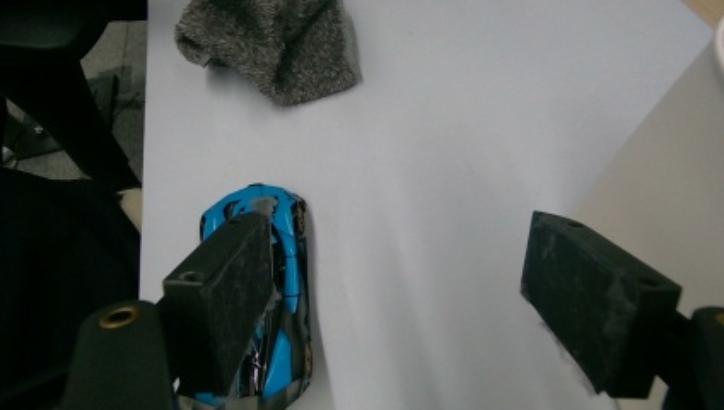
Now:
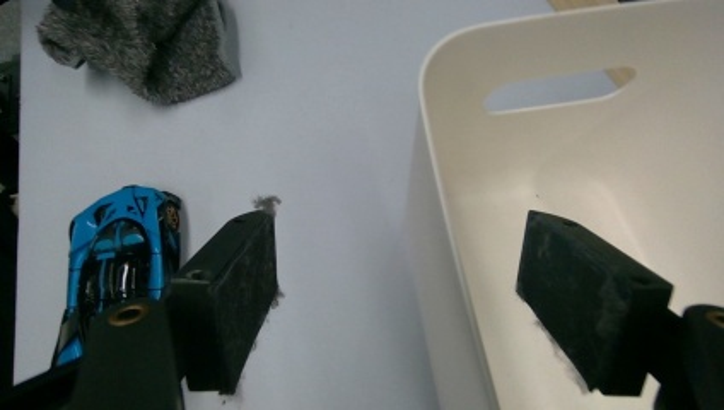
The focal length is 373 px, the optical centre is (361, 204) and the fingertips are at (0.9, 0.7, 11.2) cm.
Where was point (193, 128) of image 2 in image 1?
[315, 130]
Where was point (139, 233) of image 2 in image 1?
[271, 233]
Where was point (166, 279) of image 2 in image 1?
[302, 285]
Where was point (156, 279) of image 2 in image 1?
[292, 285]
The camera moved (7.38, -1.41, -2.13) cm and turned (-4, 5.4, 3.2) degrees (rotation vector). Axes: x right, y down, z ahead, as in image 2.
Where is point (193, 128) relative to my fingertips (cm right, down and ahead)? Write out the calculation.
Same point in image 1: (315, 130)
Lens distortion: small
With the camera's turn undone = (315, 130) rotated by (4, -5.4, -3.2) degrees = (273, 105)
Parallax in x = 273 - 193 = 80 px
Pixels from centre = 273 - 361 = -88 px
Depth = (focal length * move right - pixels from centre * move ahead) / parallax = (373 * 7.38 - (-88) * (-2.13)) / 80 = (2752.74 - 187.44) / 80 = 2565.3 / 80 = 32.1 cm
Right of the camera = (x - centre x) * depth / focal length = (193 - 361) * 32.1 / 373 = -14.5 cm
Down from the camera = (y - centre y) * depth / focal length = (128 - 204) * 32.1 / 373 = -6.5 cm
Offset = (right, down, depth) - fingertips = (-14.5, -6.5, 32.1) - (0.9, 0.7, 11.2) = (-15.4, -7.2, 20.9) cm
Would closing now pinch that exact spot? no
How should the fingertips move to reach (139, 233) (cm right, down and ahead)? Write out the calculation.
Same point in image 1: (271, 233)
Lens distortion: small
With the camera's turn undone = (271, 233) rotated by (4, -5.4, -3.2) degrees = (234, 213)
Parallax in x = 234 - 139 = 95 px
Pixels from centre = 234 - 361 = -127 px
Depth = (focal length * move right - pixels from centre * move ahead) / parallax = (373 * 7.38 - (-127) * (-2.13)) / 95 = (2752.74 - 270.51) / 95 = 2482.23 / 95 = 26.1 cm
Right of the camera ≈ -15.7 cm
Down from the camera ≈ 2.0 cm
Offset = (right, down, depth) - fingertips = (-15.7, 2.0, 26.1) - (0.9, 0.7, 11.2) = (-16.6, 1.3, 14.9) cm
Would closing now pinch that exact spot? no
